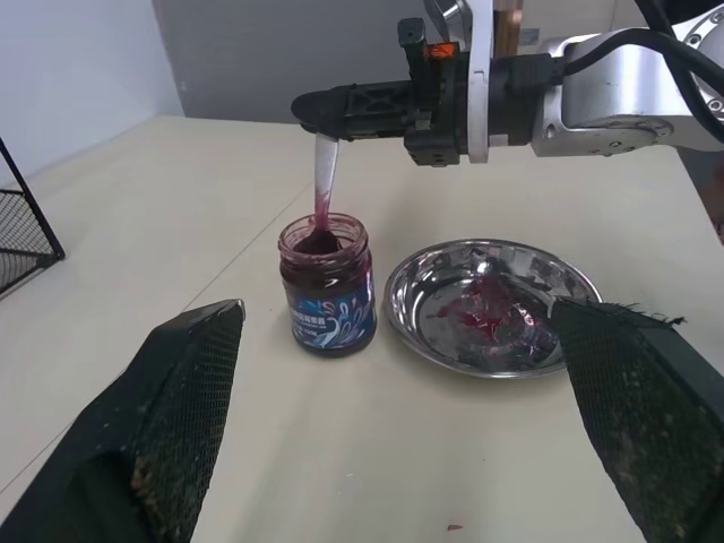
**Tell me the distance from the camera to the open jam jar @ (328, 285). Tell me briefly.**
It's about 9.9 inches away.

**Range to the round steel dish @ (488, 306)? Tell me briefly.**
I'd estimate 12.3 inches.

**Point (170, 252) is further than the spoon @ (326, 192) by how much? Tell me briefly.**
About 5.8 inches further away.

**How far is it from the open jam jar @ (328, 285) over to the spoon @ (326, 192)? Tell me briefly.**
It comes to 2.2 inches.

